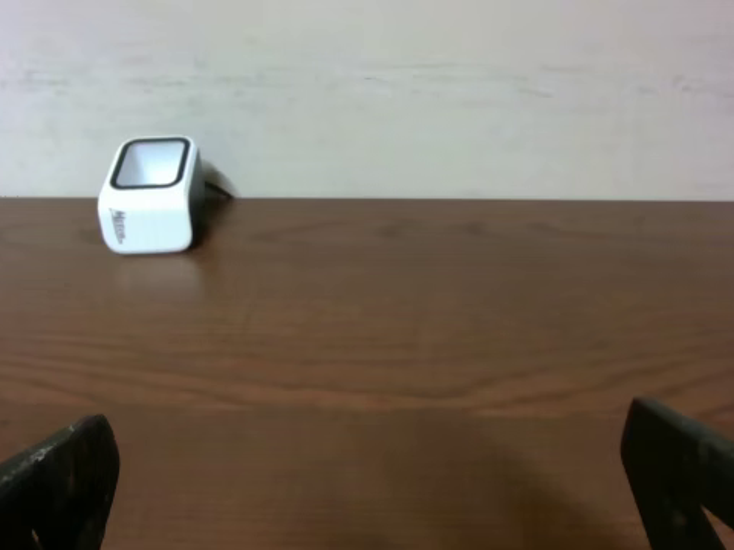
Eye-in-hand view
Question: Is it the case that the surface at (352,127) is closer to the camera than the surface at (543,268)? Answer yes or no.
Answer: No

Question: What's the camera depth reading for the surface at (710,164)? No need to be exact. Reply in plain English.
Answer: I'd estimate 57 cm.

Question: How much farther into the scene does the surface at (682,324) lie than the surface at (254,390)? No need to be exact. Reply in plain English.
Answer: 5 cm, approximately.

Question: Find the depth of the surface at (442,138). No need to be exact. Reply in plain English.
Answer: Close to 56 cm.

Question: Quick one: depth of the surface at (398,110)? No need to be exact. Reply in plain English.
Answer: Around 55 cm.

